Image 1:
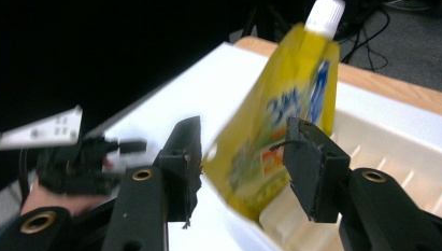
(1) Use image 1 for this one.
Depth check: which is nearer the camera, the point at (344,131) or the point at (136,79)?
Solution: When the point at (344,131) and the point at (136,79) are compared by distance to the camera, the closer is the point at (344,131).
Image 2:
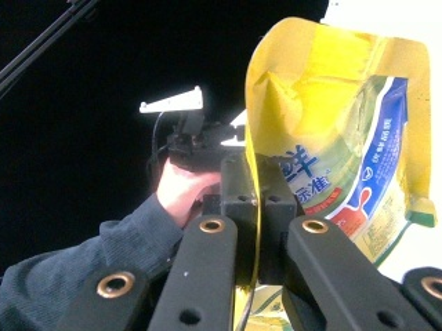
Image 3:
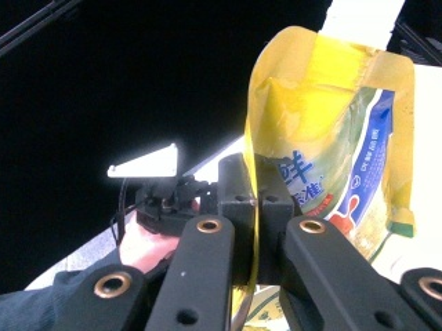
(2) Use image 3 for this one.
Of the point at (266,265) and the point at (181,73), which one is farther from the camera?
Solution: Comparing the point at (266,265) and the point at (181,73), the more distant object is the point at (181,73).
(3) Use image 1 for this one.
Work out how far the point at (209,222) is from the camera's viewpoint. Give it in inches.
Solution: The z-distance from the camera to the point at (209,222) is 11.9 in.
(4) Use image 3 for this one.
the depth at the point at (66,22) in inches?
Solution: From the look of it, the point at (66,22) is 35.5 in from the camera.
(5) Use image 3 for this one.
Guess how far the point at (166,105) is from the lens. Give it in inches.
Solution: The camera sees the point at (166,105) at a depth of 46.5 in.
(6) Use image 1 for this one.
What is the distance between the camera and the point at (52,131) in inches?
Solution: The depth at the point at (52,131) is 10.4 in.
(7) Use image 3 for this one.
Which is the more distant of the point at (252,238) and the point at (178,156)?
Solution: Ranking the point at (252,238) and the point at (178,156) by depth, the farther comes out as the point at (178,156).
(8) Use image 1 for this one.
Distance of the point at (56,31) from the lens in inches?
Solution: Seen from the camera, the point at (56,31) lies at a depth of 34.8 in.
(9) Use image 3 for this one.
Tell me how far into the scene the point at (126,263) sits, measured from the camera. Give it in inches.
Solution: The depth of the point at (126,263) is 14.3 in.
